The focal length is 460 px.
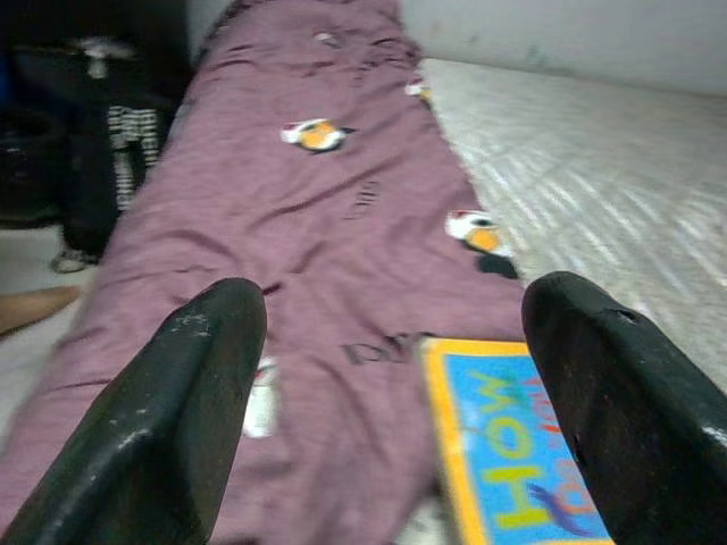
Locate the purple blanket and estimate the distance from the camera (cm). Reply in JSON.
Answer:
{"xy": [284, 227], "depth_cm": 52.6}

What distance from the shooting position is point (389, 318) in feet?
1.235

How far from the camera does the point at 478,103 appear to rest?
3.437 ft

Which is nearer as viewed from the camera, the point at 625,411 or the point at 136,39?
the point at 625,411

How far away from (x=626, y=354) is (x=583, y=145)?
977mm

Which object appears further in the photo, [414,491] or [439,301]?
[439,301]

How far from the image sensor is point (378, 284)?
0.460 meters

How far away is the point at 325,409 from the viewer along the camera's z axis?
287 millimetres

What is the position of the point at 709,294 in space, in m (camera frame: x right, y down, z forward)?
(0.423, 0.028, 0.571)

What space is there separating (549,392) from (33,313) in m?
1.018

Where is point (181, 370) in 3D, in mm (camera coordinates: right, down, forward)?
(-25, 13, 64)

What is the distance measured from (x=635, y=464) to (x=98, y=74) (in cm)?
116.7

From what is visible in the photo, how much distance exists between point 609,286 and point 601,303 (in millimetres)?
536

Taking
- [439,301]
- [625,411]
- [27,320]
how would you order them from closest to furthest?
1. [625,411]
2. [439,301]
3. [27,320]

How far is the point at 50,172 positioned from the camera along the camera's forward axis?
102.8 centimetres

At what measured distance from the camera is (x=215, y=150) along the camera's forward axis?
2.158ft

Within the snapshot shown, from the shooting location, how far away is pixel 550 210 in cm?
68.3

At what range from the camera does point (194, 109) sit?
778 millimetres
